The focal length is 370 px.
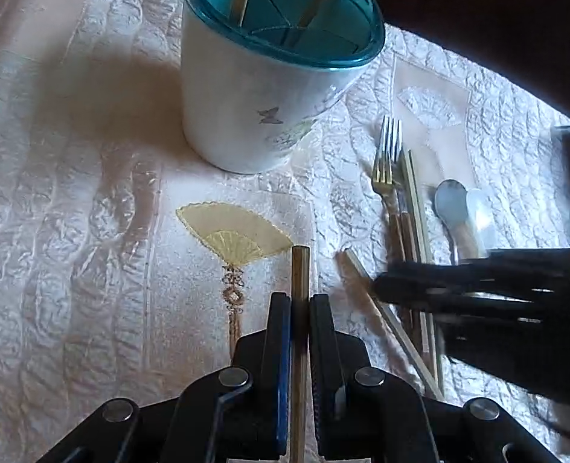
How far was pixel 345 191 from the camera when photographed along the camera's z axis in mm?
279

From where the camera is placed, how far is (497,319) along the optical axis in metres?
0.151

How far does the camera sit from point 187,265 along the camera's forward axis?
0.212 meters

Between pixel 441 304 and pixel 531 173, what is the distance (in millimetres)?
314

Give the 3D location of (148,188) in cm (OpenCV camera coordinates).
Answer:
(-8.6, -2.7, 22.3)

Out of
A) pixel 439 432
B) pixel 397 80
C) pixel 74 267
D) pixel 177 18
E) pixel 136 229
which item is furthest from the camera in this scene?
pixel 397 80

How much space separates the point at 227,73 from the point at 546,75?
1188 mm

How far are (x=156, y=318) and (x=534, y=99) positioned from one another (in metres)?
0.495

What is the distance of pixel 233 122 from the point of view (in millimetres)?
206

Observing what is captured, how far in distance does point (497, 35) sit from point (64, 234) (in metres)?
1.173

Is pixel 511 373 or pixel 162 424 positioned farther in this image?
pixel 511 373

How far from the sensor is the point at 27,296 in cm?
16.9

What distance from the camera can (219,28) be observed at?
15.0 centimetres

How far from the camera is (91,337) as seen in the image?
0.571ft

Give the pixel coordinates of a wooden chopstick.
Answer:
(298, 269)

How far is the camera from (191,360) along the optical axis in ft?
0.618

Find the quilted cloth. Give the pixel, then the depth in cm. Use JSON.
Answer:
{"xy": [29, 247], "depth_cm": 18.2}

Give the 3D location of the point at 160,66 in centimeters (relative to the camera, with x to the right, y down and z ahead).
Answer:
(-9.7, -12.6, 25.6)

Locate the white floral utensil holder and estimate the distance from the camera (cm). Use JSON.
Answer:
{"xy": [265, 99], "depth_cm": 18.3}

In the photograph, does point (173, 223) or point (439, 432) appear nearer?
point (439, 432)
